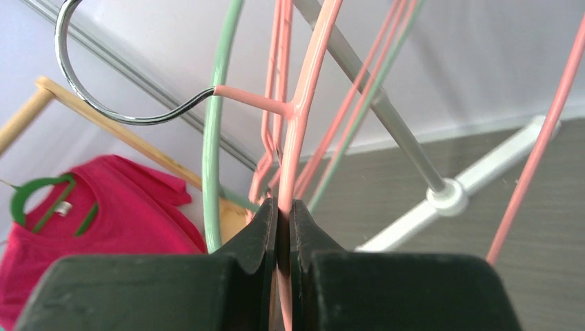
**Question:** I want to know how far the surface at (246,188) is from the camera.
(1) 12 cm (2) 24 cm (3) 102 cm (4) 50 cm
**Answer:** (3)

**Question:** Range to the surface at (576,193)?
(1) 5 cm (2) 20 cm (3) 10 cm (4) 38 cm
**Answer:** (4)

**Question:** If you stretched a string from the surface at (226,132) straight to the surface at (352,54), how long would it be?
(1) 67 cm (2) 33 cm
**Answer:** (1)

**Question:** Between the surface at (172,201) and the surface at (405,109), what's the distance?
(1) 63 cm (2) 126 cm (3) 255 cm
**Answer:** (1)

**Question:** Say the depth of the surface at (352,54).
(1) 31 cm (2) 48 cm
**Answer:** (1)

**Question:** What is the distance between the camera and the surface at (226,132)?
(1) 93 cm (2) 157 cm (3) 55 cm
**Answer:** (1)

